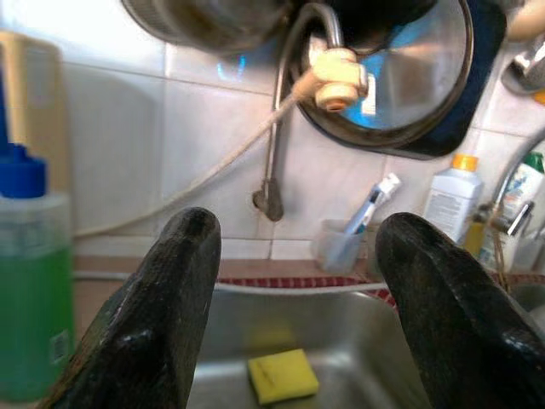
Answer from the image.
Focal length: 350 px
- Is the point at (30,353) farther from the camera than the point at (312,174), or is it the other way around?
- The point at (312,174)
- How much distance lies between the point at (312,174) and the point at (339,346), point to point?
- 29.5 centimeters
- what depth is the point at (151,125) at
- 48.6 centimeters
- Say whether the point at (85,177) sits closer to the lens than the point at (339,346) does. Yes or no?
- Yes
